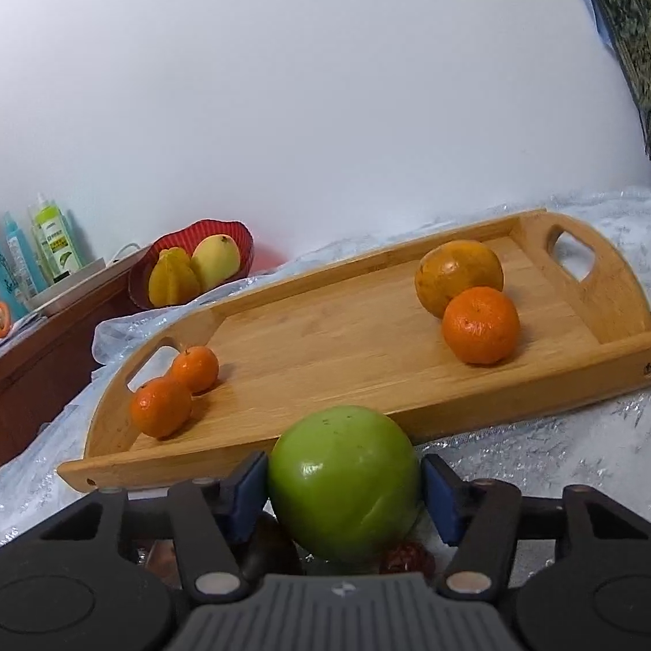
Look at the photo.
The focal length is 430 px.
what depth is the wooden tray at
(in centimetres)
29.1
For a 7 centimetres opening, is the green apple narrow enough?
Yes
